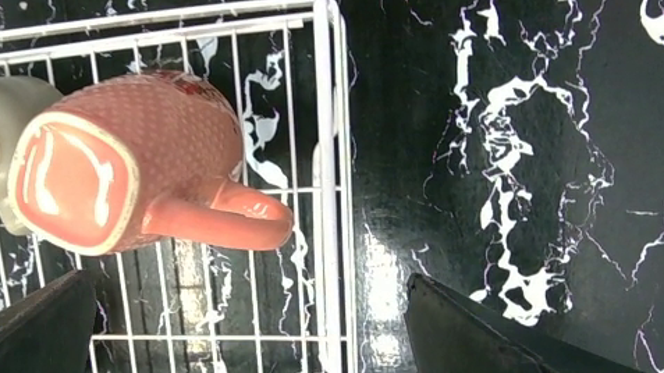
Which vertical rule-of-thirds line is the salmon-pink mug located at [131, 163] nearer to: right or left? left
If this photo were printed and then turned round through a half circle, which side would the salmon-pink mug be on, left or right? right
